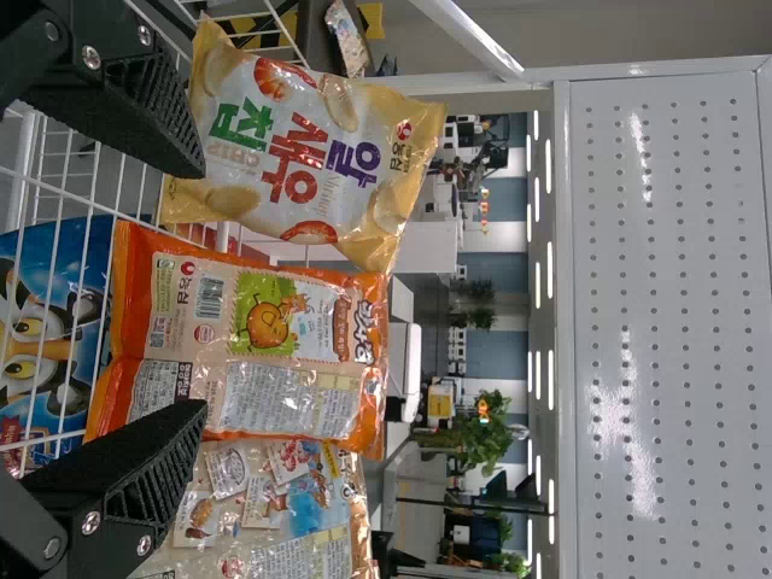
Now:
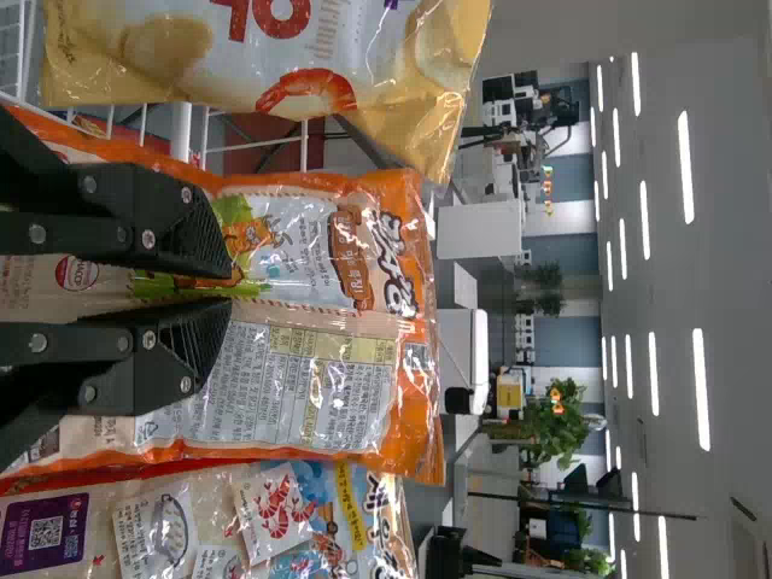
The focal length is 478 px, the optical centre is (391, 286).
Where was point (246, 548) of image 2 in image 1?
[274, 476]
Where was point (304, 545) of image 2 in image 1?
[305, 475]
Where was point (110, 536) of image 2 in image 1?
[205, 469]
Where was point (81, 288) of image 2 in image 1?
[206, 343]
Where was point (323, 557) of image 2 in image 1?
[315, 482]
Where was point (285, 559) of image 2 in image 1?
[295, 482]
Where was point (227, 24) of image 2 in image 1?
[269, 193]
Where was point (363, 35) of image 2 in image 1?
[345, 202]
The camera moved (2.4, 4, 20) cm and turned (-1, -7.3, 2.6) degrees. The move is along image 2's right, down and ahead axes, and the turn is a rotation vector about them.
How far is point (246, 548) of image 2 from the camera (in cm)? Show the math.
Match in image 1: (274, 476)
Lens distortion: small
With the camera's turn undone = (274, 476) rotated by (1, 7.3, -2.6) degrees = (346, 466)
Parallax in x = 346 - 246 = 100 px
Pixels from centre = 346 - 391 = -45 px
Depth = (focal length * move right - pixels from centre * move ahead) / parallax = (478 * 2.4 - (-45) * 20) / 100 = (1147.2 - (-900)) / 100 = 2047.2 / 100 = 20.5 cm
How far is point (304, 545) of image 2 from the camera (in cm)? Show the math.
Match in image 1: (305, 475)
Lens distortion: small
With the camera's turn undone = (305, 475) rotated by (1, 7.3, -2.6) degrees = (375, 465)
Parallax in y = 465 - 545 = -80 px
Pixels from centre = 465 - 286 = 179 px
Depth = (focal length * move down - pixels from centre * move ahead) / parallax = (478 * 4 - 179 * 20) / (-80) = (1912 - 3580) / (-80) = -1668 / (-80) = 20.9 cm
